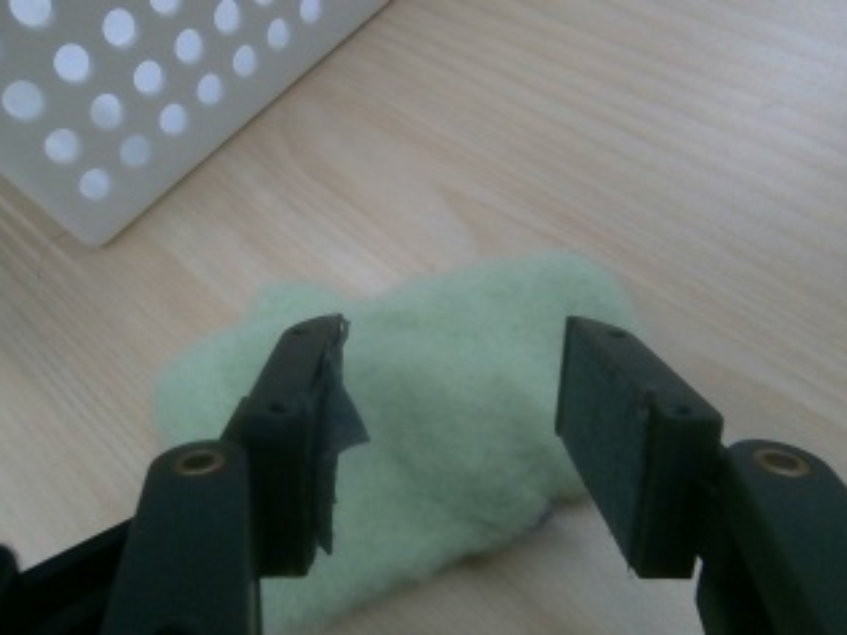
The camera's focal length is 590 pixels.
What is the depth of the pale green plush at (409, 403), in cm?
15.1
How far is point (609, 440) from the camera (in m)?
0.081
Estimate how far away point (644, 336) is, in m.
0.150
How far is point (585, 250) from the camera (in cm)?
16.4
